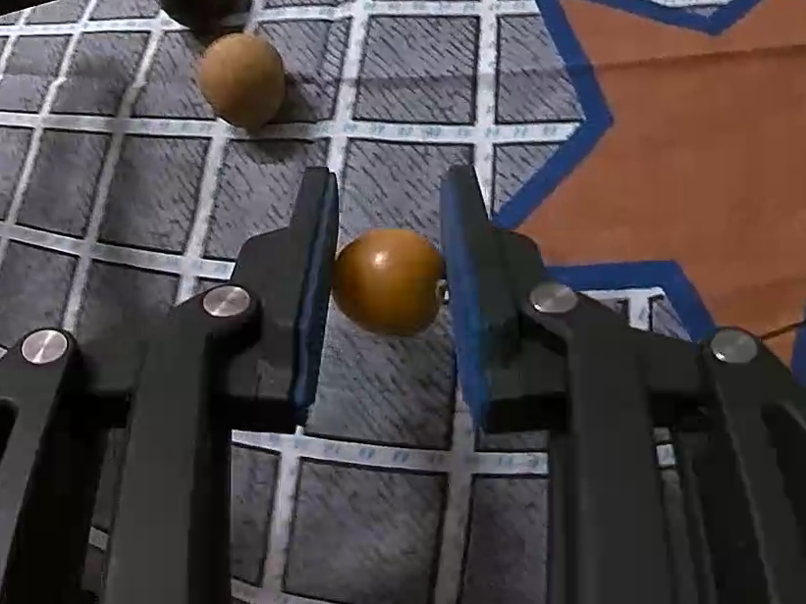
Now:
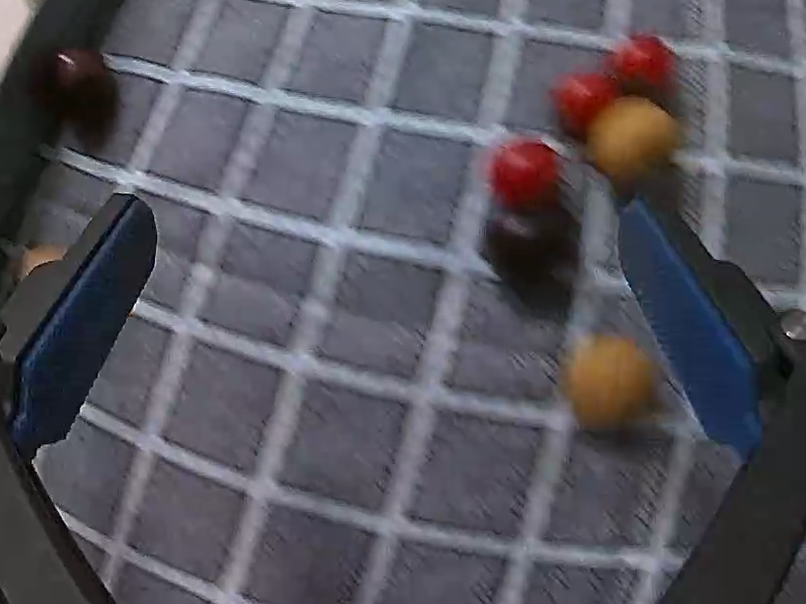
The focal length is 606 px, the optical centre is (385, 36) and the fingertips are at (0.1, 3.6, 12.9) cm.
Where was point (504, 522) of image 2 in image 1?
[172, 239]
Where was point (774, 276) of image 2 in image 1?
out of view
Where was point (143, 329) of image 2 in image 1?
out of view
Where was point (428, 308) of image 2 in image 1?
[134, 63]
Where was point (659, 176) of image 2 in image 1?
out of view
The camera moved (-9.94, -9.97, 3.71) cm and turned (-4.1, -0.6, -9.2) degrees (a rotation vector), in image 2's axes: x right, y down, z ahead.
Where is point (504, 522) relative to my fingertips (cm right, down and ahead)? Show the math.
Same point in image 1: (172, 239)
Lens distortion: too large to triangulate
Depth by eye ≈ 12.5 cm
Right of the camera ≈ 3.3 cm
Down from the camera ≈ 13.5 cm
From the fingertips = (right, down, depth) − fingertips = (3.3, 13.5, 12.5) − (0.1, 3.6, 12.9) = (3.2, 9.9, -0.4) cm
Between the fingers? no
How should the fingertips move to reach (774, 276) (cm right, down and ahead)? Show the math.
Same point in image 1: out of view, so can't triangulate
Depth by eye ≈ 15.0 cm
Right of the camera ≈ 12.2 cm
Down from the camera ≈ 7.5 cm
From the fingertips = (right, down, depth) − fingertips = (12.2, 7.5, 15.0) − (0.1, 3.6, 12.9) = (12.1, 3.9, 2.1) cm
Between the fingers? no
